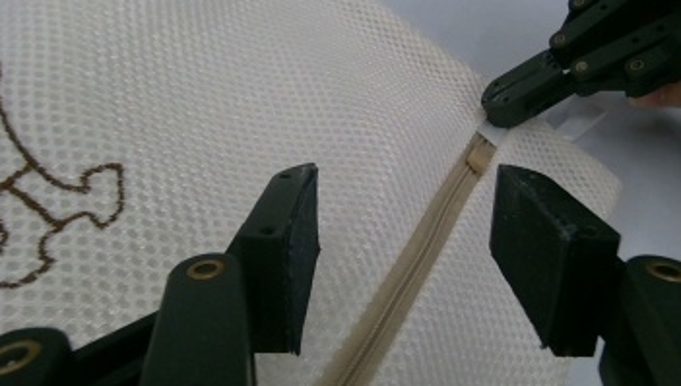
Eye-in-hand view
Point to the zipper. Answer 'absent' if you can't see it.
(420,258)
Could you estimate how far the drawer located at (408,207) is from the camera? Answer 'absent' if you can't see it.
absent
